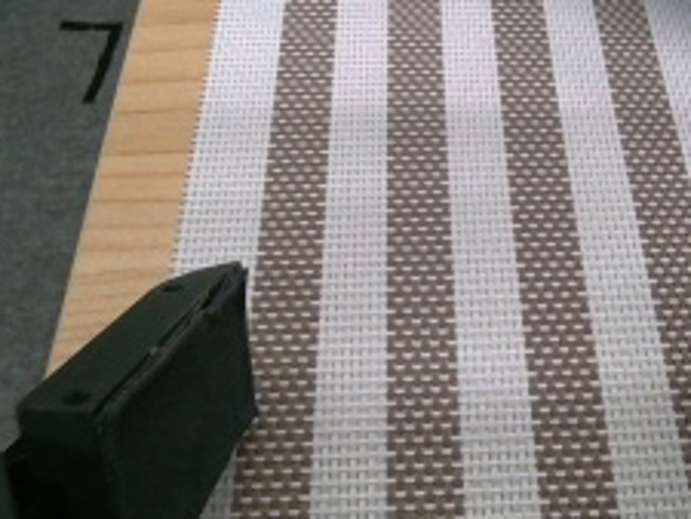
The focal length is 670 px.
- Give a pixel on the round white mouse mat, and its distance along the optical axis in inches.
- I can't tell, because I don't see any round white mouse mat.
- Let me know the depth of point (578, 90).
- 5 inches
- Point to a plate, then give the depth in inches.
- This photo doesn't show any plate.
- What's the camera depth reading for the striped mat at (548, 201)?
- 5 inches
